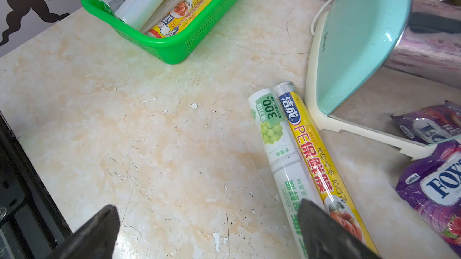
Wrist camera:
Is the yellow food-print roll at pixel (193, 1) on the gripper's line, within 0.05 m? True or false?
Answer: false
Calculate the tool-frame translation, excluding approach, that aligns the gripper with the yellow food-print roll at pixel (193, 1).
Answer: left: 3.8 cm and up: 9.9 cm
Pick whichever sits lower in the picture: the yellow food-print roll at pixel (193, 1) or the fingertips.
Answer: the fingertips
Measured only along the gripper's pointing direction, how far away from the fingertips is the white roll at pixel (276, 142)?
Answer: about 16.1 cm
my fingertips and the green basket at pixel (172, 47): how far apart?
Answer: about 29.4 cm
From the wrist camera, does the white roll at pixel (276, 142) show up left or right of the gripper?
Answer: right
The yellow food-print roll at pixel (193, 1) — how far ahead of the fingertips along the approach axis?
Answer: about 42.7 cm
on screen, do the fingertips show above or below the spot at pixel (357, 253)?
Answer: above
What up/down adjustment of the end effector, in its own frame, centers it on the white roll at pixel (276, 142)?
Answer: down: 7.8 cm
